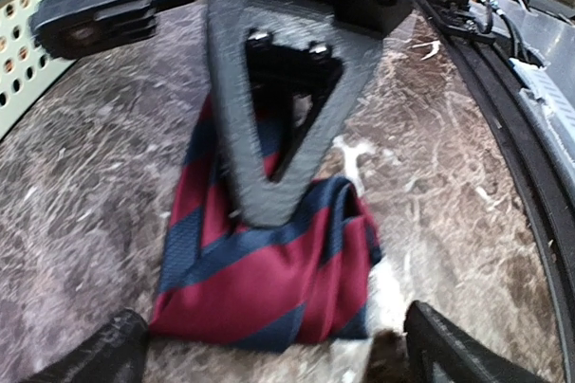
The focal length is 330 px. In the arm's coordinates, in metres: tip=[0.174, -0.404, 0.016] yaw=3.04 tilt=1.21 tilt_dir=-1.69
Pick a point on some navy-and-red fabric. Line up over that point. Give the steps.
Navy-and-red fabric: pixel (242, 287)
Spot straight below the gripper: (276, 329)
Offset right in the picture: about -0.011 m
Offset up in the picture: about 0.008 m
Picture right, in the arm's axes = (cos(yaw), sin(yaw)) = (cos(3.04), sin(3.04)) = (-0.995, 0.101)
Picture up, in the arm's axes = (-sin(yaw), cos(yaw)) = (-0.101, -0.995)
Move = offset right * picture right + offset up * picture up = -0.011 * (-0.995, 0.101) + 0.008 * (-0.101, -0.995) = (0.010, -0.009) m
New position = tip + move = (0.174, -0.404) + (0.010, -0.009) = (0.184, -0.413) m
Distance to move = sqrt(0.010^2 + (-0.009)^2) = 0.013 m
Lined up before the move (within 0.02 m)? 0.013 < 0.02, so yes
